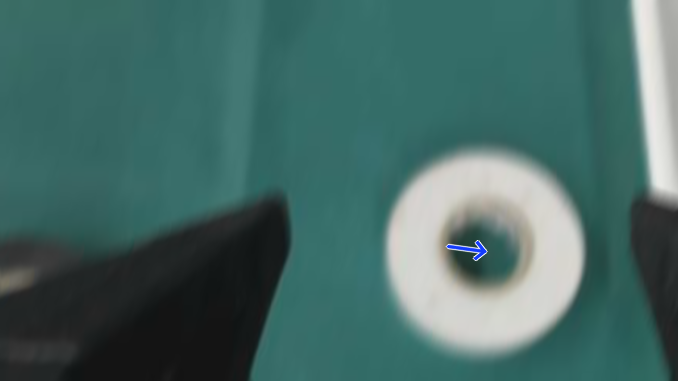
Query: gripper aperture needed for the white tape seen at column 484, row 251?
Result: 7.4 cm.
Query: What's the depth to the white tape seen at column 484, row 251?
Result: 39.6 cm.
